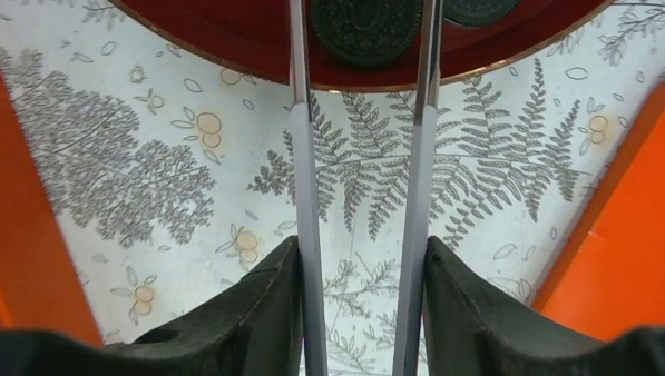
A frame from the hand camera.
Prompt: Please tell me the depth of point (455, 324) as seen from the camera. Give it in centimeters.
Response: 8.5 cm

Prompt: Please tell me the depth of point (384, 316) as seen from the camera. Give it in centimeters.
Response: 25.1 cm

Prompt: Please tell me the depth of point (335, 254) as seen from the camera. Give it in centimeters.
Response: 24.1 cm

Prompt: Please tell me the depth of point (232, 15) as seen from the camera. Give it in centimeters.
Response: 20.3 cm

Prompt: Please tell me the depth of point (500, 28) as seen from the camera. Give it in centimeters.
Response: 20.0 cm

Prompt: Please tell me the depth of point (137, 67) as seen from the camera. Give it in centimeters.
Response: 21.8 cm

